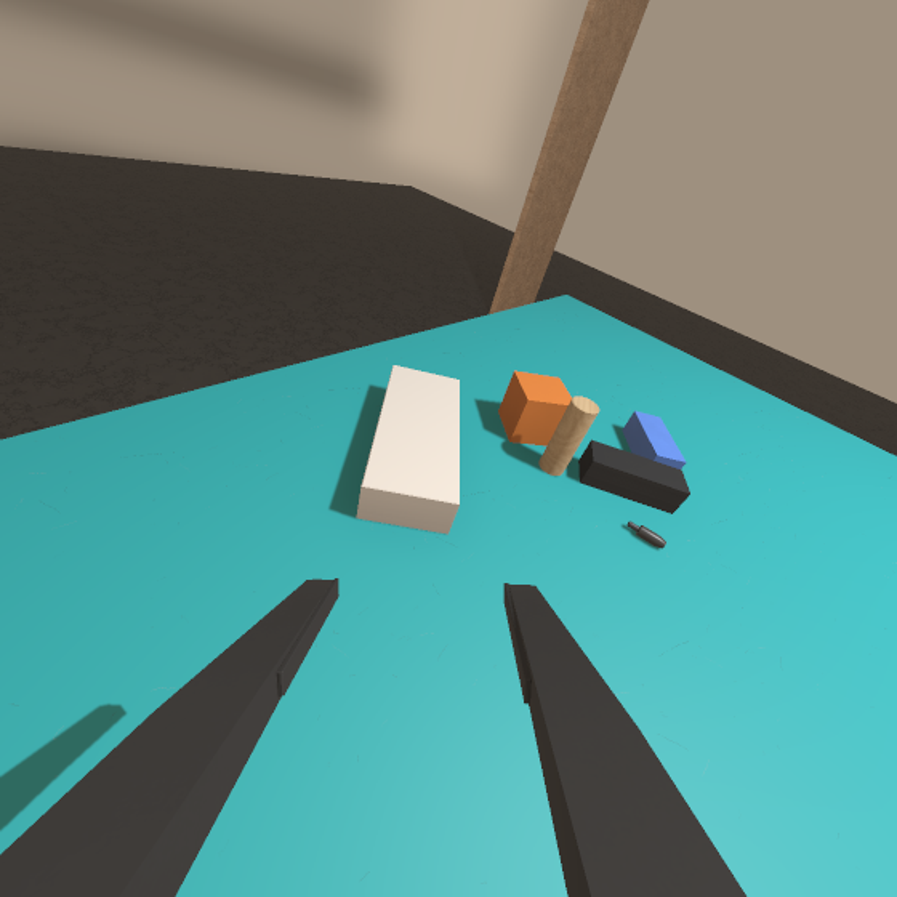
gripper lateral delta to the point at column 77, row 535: 23 cm to the left
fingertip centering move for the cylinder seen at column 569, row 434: 12 cm to the right, then 1 cm up
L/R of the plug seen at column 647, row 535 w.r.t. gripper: right
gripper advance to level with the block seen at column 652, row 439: 35 cm
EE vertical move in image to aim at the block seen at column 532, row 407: up
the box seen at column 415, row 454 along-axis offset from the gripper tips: 22 cm
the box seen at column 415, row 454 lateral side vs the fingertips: left
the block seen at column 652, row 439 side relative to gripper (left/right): right
